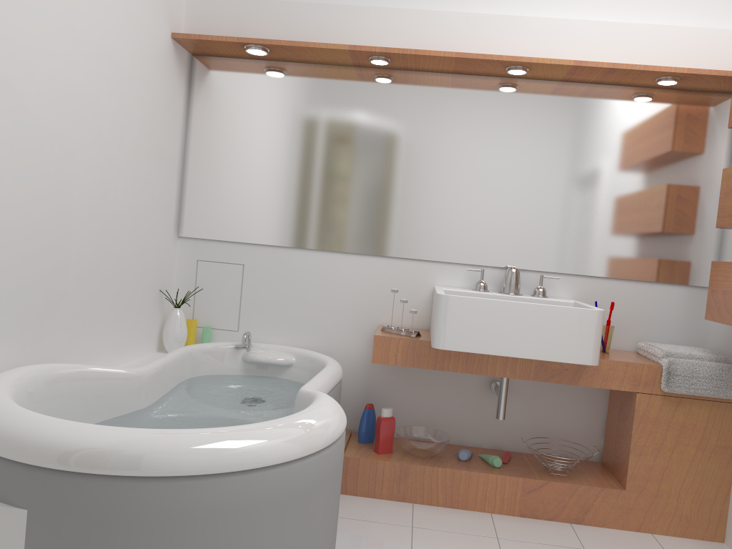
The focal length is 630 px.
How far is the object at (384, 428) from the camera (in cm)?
284.1
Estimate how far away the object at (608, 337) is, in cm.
283.4
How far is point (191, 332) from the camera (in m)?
3.10
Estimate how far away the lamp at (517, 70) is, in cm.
280.9
